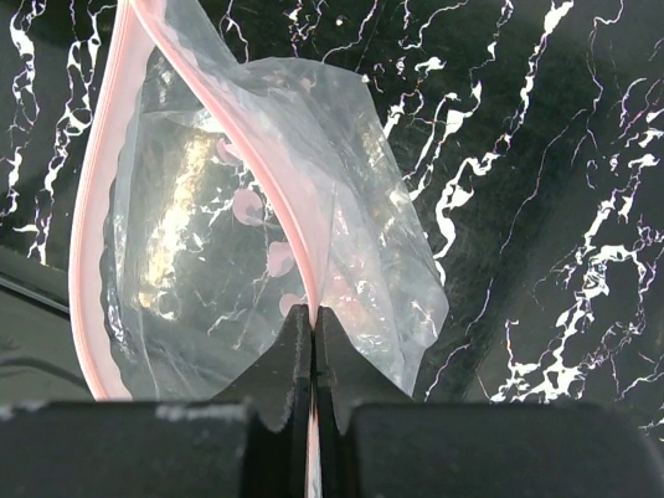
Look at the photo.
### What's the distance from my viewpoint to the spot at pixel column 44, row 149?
0.415 metres

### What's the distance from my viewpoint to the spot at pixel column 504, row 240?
0.412 metres

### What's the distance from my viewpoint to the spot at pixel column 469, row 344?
0.427 metres

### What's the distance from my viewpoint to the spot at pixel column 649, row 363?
0.424 metres

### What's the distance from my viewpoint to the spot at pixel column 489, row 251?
0.414 metres

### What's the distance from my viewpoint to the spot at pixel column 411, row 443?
0.032 metres

